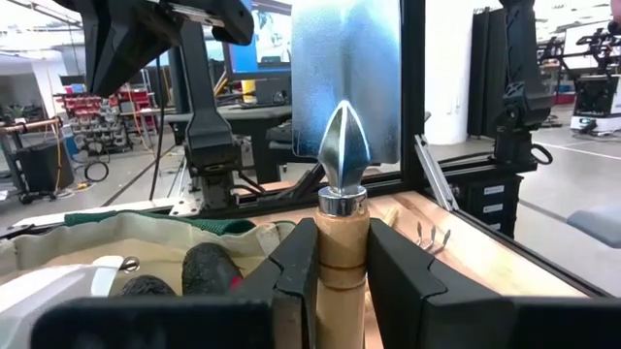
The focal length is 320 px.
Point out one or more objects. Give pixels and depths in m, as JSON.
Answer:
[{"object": "upright trowel", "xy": [344, 88], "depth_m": 0.090}]

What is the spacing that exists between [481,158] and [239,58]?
0.64m

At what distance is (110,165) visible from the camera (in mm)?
4706

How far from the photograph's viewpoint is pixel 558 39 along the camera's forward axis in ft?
14.28

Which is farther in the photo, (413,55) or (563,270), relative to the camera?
(413,55)

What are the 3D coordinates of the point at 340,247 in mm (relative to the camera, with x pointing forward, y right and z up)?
(91, 8, -20)

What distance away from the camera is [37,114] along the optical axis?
13.990 ft

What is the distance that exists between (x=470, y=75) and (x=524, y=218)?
8.119 ft

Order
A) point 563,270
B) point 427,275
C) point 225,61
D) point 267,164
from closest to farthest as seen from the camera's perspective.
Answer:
point 427,275
point 563,270
point 225,61
point 267,164

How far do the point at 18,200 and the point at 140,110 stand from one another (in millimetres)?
2448

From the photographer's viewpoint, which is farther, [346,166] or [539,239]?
[539,239]

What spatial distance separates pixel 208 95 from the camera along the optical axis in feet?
1.65

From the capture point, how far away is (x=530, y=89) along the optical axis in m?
0.60

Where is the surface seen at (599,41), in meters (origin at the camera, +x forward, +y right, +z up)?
(3.983, 3.653, 1.741)

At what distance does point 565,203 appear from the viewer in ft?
7.52

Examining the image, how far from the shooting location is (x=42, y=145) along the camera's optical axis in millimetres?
3672

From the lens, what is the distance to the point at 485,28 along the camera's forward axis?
378.4 centimetres

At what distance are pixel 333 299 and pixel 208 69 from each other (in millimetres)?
488
